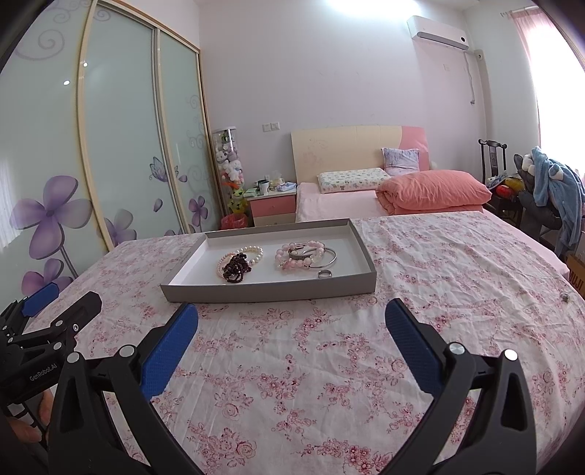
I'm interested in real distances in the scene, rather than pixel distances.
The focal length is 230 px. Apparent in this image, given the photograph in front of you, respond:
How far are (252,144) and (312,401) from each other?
2.38 metres

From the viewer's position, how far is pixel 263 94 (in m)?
1.99

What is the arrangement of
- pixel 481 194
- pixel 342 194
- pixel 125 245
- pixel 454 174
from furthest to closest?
pixel 342 194, pixel 454 174, pixel 481 194, pixel 125 245

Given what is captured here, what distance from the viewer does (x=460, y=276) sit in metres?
0.28

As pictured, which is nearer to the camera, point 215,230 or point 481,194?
point 481,194

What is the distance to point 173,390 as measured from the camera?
0.17 m

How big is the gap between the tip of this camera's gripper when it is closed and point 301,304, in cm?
17.2

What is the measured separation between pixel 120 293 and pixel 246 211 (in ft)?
6.47

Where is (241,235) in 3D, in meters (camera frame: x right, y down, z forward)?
(-0.110, -0.003, 0.486)

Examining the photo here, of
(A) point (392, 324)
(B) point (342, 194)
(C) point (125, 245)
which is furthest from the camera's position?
(B) point (342, 194)

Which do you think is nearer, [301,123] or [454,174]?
[454,174]

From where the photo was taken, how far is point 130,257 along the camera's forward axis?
0.51 meters

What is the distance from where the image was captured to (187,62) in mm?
1559

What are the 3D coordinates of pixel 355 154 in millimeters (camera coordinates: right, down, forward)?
(649, -842, 2132)

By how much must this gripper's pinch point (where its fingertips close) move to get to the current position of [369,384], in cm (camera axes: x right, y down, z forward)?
(7.1, 10.2, 4.0)

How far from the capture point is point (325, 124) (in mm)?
2102

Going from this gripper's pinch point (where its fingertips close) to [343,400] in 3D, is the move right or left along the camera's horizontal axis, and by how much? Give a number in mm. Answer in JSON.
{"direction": "right", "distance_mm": 45}

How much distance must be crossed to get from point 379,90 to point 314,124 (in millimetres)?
825

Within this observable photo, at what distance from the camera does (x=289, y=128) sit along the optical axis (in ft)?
7.01

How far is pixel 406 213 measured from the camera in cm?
116.5

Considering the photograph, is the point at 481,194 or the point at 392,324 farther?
the point at 481,194

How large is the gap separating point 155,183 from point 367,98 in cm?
213.7

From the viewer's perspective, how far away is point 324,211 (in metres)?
1.51

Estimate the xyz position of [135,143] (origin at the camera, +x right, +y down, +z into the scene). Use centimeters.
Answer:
(-100.7, -59.9, 110.0)

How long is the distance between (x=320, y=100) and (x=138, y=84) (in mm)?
1710

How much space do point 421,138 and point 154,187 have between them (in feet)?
8.39

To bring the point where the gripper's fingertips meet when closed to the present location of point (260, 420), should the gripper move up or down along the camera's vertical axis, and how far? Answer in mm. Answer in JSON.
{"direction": "down", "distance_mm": 125}
